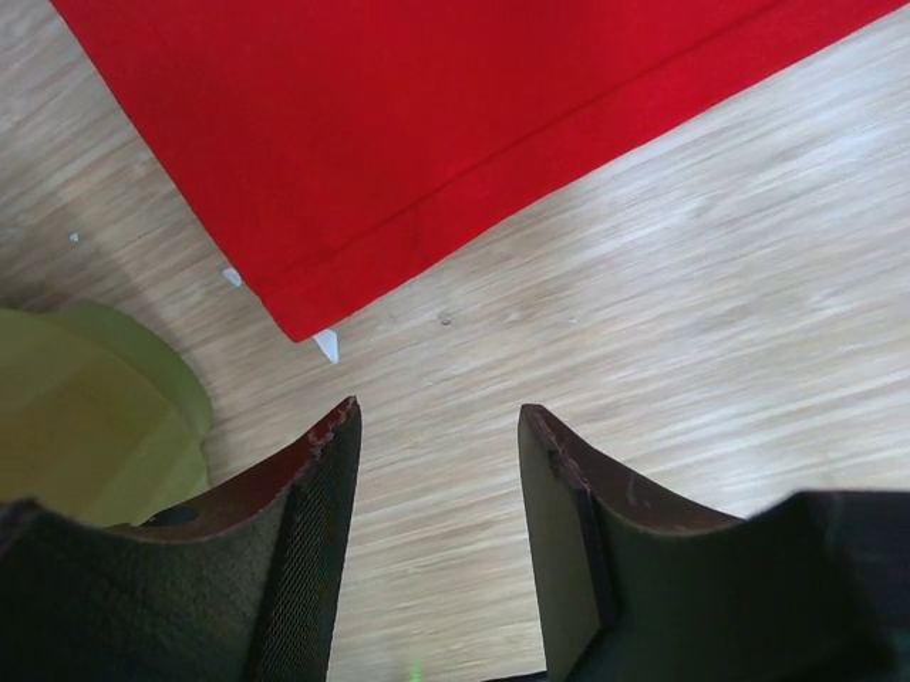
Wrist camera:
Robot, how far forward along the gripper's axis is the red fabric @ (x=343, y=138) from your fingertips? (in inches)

~3.1in.

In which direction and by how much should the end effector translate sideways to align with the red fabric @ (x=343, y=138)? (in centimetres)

3.1cm to the left.

